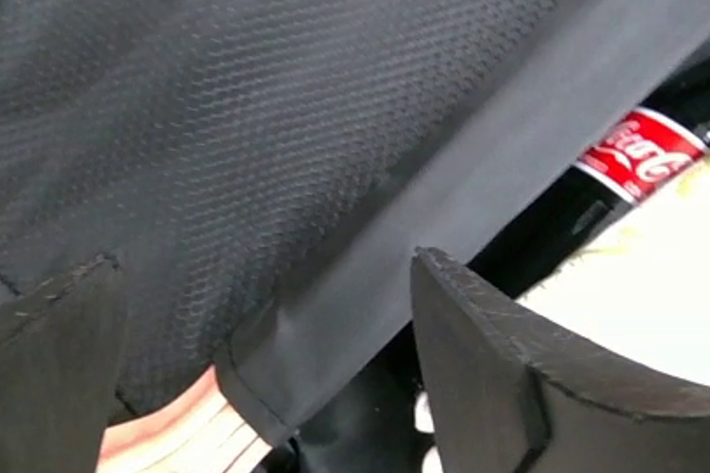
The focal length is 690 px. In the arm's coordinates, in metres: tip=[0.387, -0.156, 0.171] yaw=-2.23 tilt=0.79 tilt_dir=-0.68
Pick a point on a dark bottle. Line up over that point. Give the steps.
Dark bottle: at (640, 149)
Where the gripper would land: (272, 218)
Gap right in the picture: about 0.134 m
Gap up in the picture: about 0.018 m
Picture right, in the arm's axes = (cos(yaw), sin(yaw)) = (cos(-2.23), sin(-2.23)) = (-0.612, -0.790)
Picture up, in the arm's axes = (-sin(yaw), cos(yaw)) = (0.790, -0.612)
Move = gap right * picture right + gap up * picture up = 0.134 * (-0.612, -0.790) + 0.018 * (0.790, -0.612) = (-0.068, -0.117) m
Goal = tip + move = (0.387, -0.156) + (-0.068, -0.117) = (0.319, -0.273) m
Length of the move = sqrt((-0.068)^2 + (-0.117)^2) = 0.135 m
Lined up before moving (within 0.02 m)? 0.135 >= 0.02, so no
